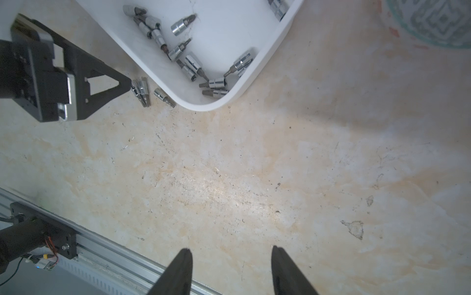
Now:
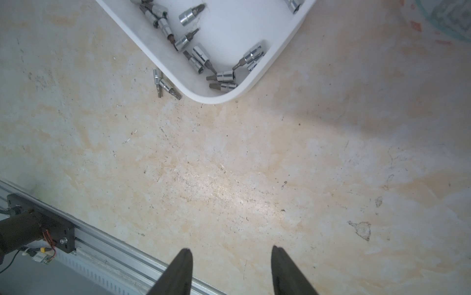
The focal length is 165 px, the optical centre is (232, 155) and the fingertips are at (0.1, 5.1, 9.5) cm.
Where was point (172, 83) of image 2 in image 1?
[166, 93]
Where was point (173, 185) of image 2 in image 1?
[171, 190]
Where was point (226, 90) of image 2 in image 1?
[218, 97]
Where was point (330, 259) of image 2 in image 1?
[325, 259]
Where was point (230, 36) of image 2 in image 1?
[220, 45]
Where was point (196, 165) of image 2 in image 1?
[192, 169]
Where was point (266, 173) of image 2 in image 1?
[259, 175]
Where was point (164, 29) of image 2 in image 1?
[157, 40]
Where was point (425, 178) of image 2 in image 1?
[413, 176]
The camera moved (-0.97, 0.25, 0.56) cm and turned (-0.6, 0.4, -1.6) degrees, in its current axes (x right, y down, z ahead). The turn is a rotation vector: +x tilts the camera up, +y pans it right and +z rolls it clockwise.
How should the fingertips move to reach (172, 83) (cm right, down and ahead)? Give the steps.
Same point in image 1: (166, 93)
Lens distortion: small
Corrected for the turn = (166, 93) rotated by (0.6, -0.4, 1.6) degrees = (166, 89)
Shift in x = 166 - 172 = -6 px, too small to triangulate
Estimated depth ≈ 23.4 cm
Right of the camera ≈ -8.4 cm
Down from the camera ≈ -9.6 cm
Offset = (right, down, depth) - fingertips = (-8.4, -9.6, 23.4) - (0.1, 5.1, 9.5) = (-8.5, -14.7, 13.9) cm
If I closed now, would that point be between the fingertips? no
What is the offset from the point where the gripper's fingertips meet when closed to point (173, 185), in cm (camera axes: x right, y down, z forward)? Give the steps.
Same point in image 1: (171, 190)
Lens distortion: small
Corrected for the turn = (171, 190) rotated by (0.6, -0.4, 1.6) degrees = (169, 187)
Shift in x = 169 - 173 = -4 px, too small to triangulate
Estimated depth ≈ 26.7 cm
Right of the camera ≈ -9.5 cm
Down from the camera ≈ 4.5 cm
Offset = (right, down, depth) - fingertips = (-9.5, 4.5, 26.7) - (0.1, 5.1, 9.5) = (-9.6, -0.6, 17.2) cm
If I closed now, would that point be between the fingertips? no
